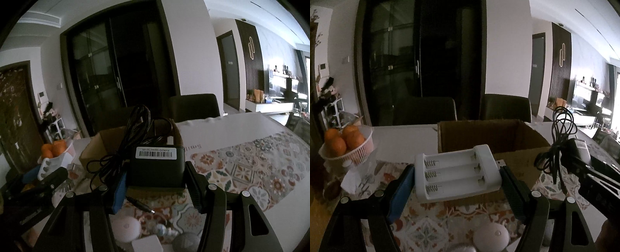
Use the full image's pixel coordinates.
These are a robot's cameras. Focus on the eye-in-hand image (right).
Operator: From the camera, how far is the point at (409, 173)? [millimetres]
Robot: 94
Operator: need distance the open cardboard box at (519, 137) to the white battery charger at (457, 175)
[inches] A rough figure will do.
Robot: 12
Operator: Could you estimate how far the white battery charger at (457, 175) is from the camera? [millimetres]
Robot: 108
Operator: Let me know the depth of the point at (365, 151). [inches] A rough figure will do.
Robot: 14
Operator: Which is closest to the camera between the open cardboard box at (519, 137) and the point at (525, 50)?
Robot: open cardboard box at (519, 137)
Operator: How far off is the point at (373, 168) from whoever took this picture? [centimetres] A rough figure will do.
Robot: 26
